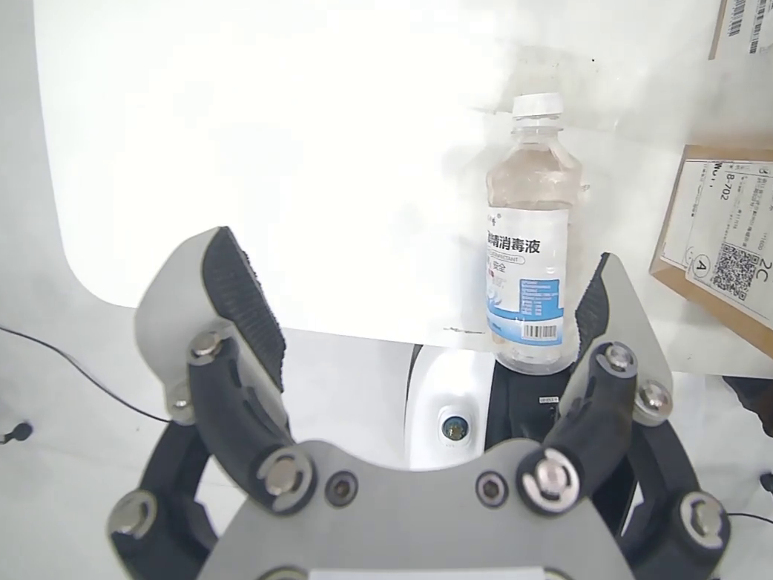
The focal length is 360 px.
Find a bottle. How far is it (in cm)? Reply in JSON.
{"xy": [534, 187], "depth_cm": 20.6}
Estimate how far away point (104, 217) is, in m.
0.290
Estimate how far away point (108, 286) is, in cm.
30.9
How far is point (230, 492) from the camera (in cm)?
119.0
